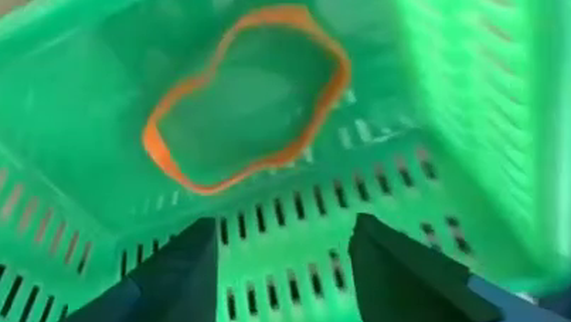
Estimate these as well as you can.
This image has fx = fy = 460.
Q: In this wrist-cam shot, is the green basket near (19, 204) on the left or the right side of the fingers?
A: Left
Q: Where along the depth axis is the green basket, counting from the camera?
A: 0.145 m
